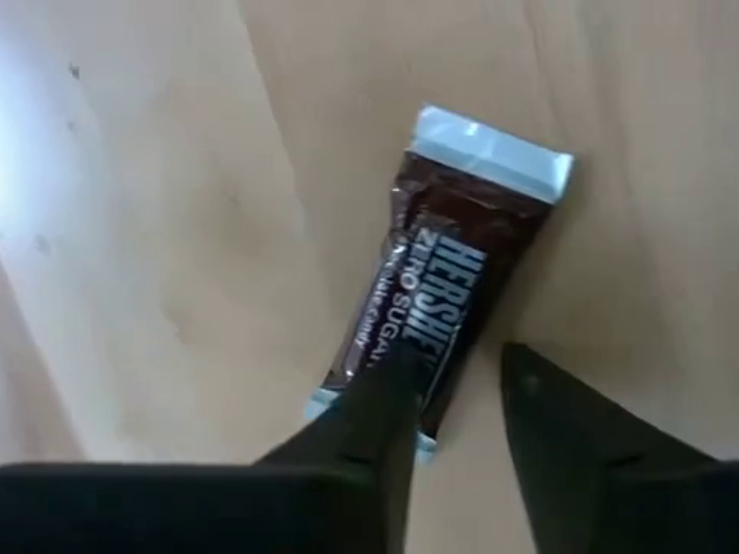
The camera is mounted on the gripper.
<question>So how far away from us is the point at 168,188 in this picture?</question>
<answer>10.5 centimetres</answer>
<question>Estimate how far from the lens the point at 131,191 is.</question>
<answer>10.7 centimetres</answer>
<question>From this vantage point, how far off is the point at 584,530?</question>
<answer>6.3 centimetres</answer>
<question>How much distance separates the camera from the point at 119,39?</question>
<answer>9.9 centimetres</answer>
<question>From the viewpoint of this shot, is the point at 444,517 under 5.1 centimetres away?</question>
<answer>no</answer>
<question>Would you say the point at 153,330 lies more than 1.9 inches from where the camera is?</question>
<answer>yes</answer>
